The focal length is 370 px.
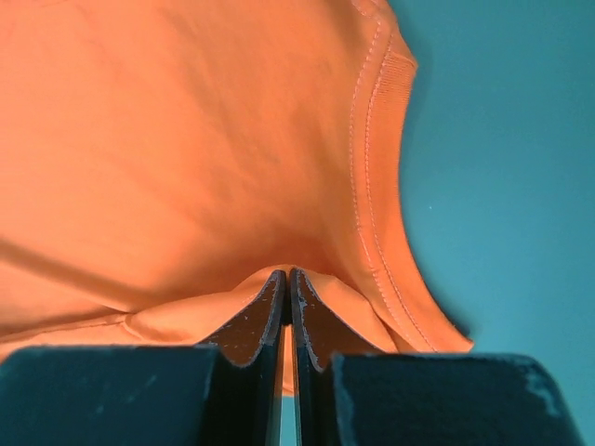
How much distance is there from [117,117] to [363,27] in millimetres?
154

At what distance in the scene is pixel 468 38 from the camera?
16.6 centimetres

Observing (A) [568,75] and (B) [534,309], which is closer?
(A) [568,75]

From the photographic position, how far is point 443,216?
0.676 feet

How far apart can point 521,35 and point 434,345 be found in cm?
18.4

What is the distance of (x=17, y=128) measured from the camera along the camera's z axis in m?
0.244

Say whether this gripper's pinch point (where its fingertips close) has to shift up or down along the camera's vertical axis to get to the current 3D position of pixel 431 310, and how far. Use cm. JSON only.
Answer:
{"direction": "down", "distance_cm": 3.4}

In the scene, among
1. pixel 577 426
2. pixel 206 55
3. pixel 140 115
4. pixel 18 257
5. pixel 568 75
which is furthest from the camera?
pixel 18 257

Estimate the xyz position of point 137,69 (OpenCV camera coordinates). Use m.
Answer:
(-0.091, -0.090, 0.206)

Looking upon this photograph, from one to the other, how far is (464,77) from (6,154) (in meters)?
0.299

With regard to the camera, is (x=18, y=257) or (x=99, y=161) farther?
(x=18, y=257)

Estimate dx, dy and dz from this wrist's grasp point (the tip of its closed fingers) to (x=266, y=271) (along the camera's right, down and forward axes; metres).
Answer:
(-0.017, 0.010, 0.094)

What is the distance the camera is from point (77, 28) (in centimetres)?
20.3

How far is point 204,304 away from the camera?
25.8 cm

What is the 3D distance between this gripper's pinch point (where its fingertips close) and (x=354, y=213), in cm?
8.1

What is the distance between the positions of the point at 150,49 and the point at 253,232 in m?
0.121

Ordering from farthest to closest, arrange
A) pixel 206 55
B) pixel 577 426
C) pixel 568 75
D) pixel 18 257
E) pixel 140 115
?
pixel 18 257
pixel 577 426
pixel 140 115
pixel 206 55
pixel 568 75

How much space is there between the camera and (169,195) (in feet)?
0.788

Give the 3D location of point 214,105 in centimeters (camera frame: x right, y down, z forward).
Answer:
(-4.7, -6.8, 20.6)

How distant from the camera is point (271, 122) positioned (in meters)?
0.203

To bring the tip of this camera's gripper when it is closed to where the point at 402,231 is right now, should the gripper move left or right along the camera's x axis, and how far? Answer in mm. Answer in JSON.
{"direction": "right", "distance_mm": 65}

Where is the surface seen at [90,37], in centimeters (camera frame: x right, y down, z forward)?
(-11.7, -10.7, 20.3)

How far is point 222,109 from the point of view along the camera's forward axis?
0.205 m

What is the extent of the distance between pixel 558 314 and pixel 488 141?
0.388ft

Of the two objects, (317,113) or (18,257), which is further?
(18,257)

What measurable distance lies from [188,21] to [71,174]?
13.8 centimetres

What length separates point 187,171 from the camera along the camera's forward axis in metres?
0.229
